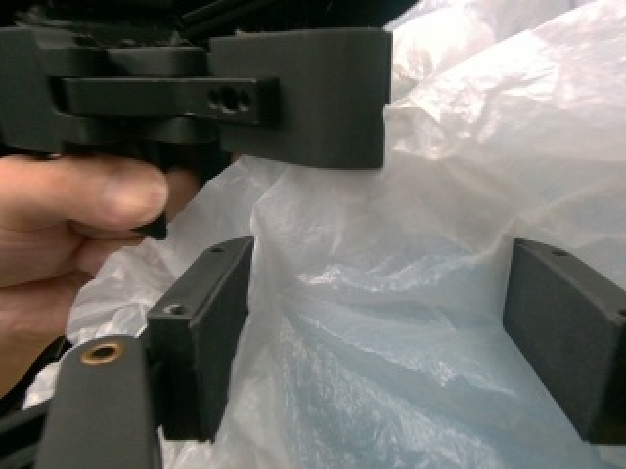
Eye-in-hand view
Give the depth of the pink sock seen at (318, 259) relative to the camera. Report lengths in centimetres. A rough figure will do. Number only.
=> not in this picture
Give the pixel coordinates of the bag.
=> (533, 167)
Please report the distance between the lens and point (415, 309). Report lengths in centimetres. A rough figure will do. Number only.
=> 10
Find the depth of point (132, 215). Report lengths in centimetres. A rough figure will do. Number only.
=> 14
